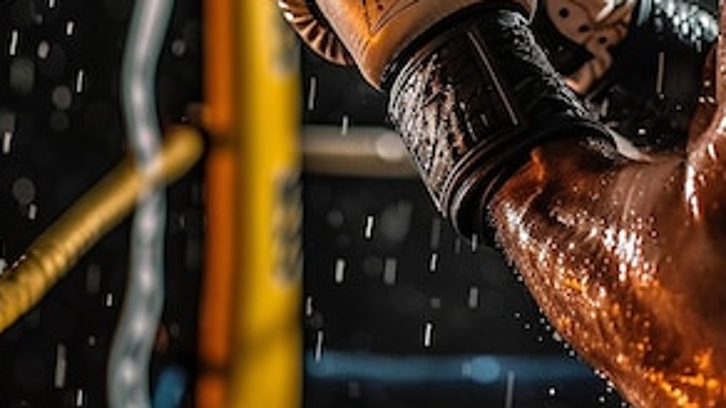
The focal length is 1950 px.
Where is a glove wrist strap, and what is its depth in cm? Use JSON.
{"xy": [481, 110], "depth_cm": 120.0}
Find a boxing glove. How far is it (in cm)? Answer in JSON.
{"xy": [431, 1], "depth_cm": 126.3}
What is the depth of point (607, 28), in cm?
154.9
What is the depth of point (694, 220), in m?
1.041
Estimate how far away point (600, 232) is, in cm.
110.1
